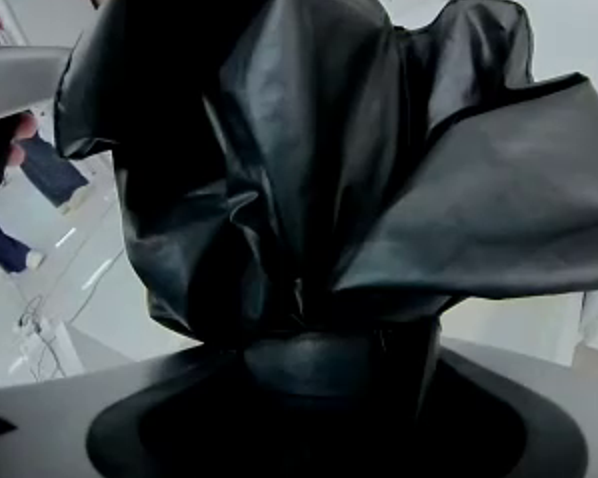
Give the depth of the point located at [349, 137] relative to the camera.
about 72 mm
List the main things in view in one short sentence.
There is a shiny black sheet-like item, dark gripper parts, a pale floor with cables, and parts of people's legs and a hand.
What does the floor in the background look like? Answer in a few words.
Pale, smooth and shiny
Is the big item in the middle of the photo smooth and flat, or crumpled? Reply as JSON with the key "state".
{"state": "crumpled"}
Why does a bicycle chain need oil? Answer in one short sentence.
Oil cuts friction between the links, so the chain runs smoothly and wears and rusts less.
